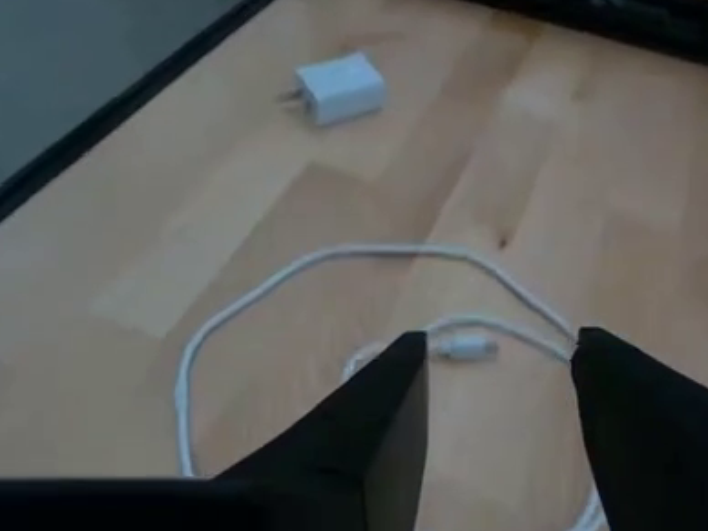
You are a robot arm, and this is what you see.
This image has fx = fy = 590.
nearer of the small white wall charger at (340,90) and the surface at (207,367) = the surface at (207,367)
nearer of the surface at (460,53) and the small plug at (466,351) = the small plug at (466,351)
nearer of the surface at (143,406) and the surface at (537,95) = the surface at (143,406)
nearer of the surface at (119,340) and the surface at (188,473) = the surface at (188,473)
